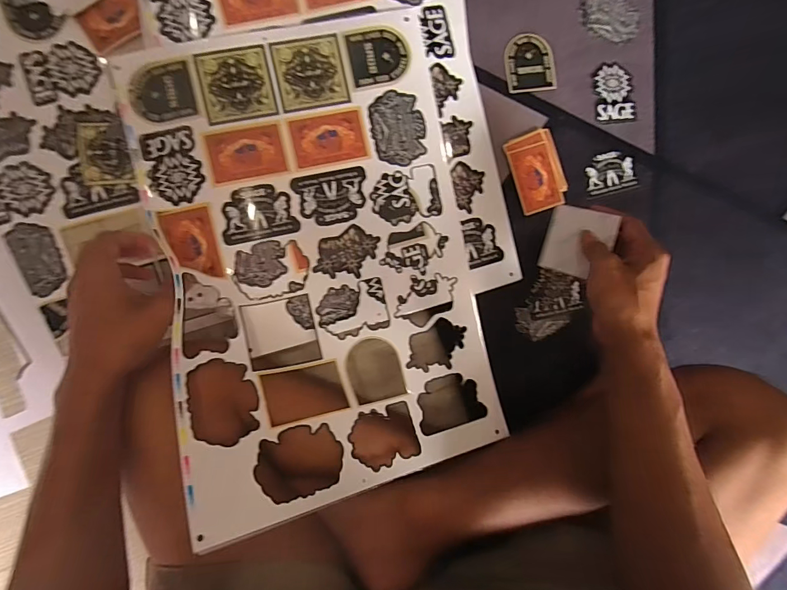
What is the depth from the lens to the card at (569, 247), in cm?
43.6
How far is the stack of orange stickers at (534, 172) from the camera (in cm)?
50.8
